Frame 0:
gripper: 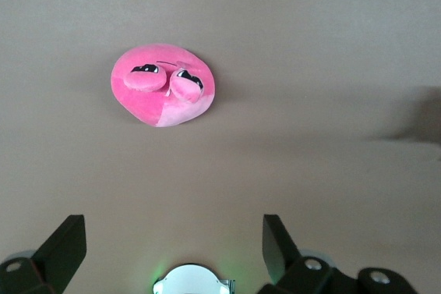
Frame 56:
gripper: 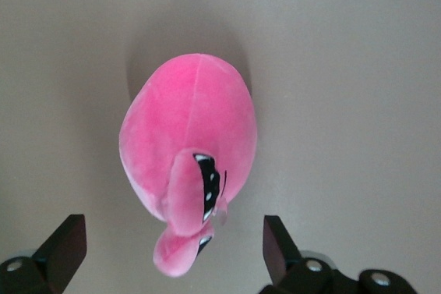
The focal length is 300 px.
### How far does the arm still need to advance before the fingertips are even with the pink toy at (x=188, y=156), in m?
Along the tool axis, the pink toy at (x=188, y=156) sits beyond the tool tip by 0.058 meters.

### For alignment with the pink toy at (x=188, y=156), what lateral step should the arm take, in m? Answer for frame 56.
To be in line with the pink toy at (x=188, y=156), the fingertips should slide 0.006 meters to the right.

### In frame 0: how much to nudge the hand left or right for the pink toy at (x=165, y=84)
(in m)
The side-to-side move that centers the gripper on the pink toy at (x=165, y=84) is 0.033 meters to the left.

